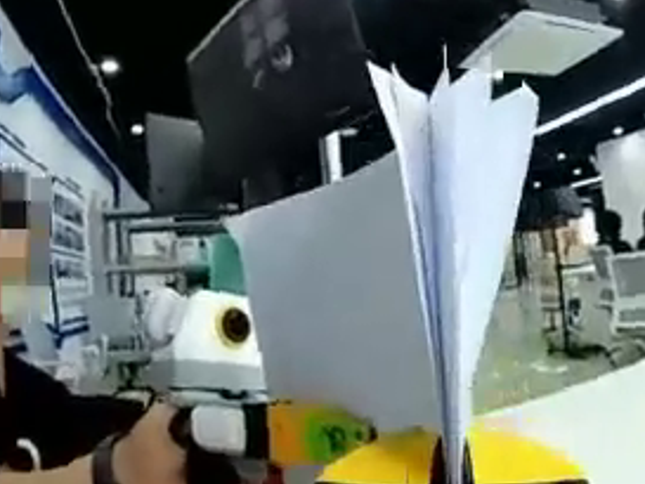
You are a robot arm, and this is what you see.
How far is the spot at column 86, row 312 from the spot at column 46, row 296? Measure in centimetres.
97 centimetres
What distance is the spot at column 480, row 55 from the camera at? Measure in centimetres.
330 centimetres
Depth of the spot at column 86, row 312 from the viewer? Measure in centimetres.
404 centimetres
